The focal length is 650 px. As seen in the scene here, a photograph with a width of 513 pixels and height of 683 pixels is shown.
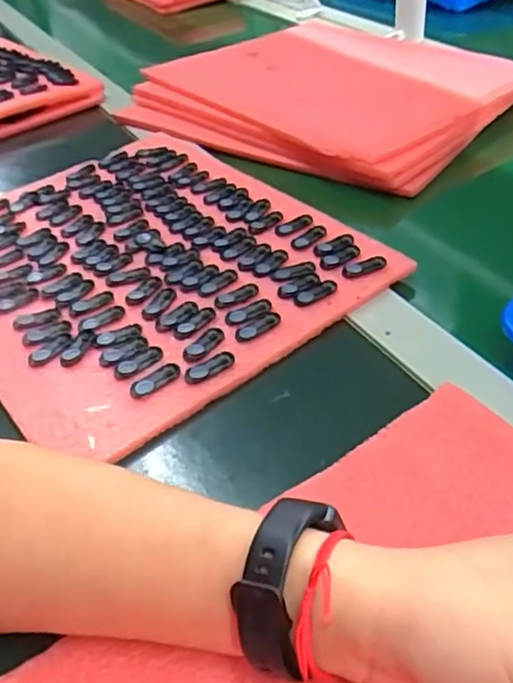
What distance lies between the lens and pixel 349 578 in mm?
211

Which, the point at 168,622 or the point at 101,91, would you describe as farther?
the point at 101,91

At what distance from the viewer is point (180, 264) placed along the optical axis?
47.9 cm

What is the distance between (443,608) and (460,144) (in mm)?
497

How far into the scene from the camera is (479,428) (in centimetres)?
32.5

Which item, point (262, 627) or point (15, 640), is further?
point (15, 640)

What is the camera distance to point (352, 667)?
0.704ft

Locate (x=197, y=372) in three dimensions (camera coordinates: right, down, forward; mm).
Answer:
(-34, 18, 387)

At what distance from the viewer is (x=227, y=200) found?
0.54m

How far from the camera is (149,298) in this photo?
450mm

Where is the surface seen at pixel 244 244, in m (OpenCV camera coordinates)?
(-0.009, -0.072, 0.488)

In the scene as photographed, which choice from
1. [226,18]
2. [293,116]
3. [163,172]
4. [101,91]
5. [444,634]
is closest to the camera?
[444,634]

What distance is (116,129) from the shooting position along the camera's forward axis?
28.01 inches

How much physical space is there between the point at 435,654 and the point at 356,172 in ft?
1.42

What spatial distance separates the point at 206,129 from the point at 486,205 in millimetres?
347

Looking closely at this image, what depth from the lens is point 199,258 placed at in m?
0.48

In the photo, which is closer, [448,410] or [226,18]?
[448,410]

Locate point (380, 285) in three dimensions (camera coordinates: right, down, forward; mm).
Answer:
(84, -38, 433)

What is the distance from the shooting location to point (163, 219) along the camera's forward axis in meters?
0.53

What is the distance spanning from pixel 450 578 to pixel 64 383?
26.9 cm

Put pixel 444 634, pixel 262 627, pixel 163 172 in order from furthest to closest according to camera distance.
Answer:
1. pixel 163 172
2. pixel 262 627
3. pixel 444 634

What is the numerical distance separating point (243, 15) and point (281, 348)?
89.0 cm

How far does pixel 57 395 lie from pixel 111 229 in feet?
0.61
